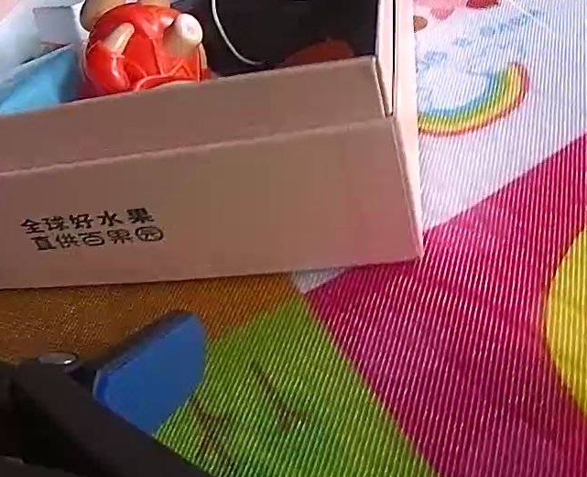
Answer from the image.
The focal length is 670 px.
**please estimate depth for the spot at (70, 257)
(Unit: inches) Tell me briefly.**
Roughly 9 in.

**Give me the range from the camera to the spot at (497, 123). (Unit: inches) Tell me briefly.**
Somewhere near 9 in.

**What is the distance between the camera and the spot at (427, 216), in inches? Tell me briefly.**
Looks like 8 in.

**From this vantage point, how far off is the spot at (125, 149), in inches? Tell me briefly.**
7 in, roughly.

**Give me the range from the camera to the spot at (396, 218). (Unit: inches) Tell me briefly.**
It's about 7 in away.

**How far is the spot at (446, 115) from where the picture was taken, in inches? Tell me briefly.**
10 in, roughly.

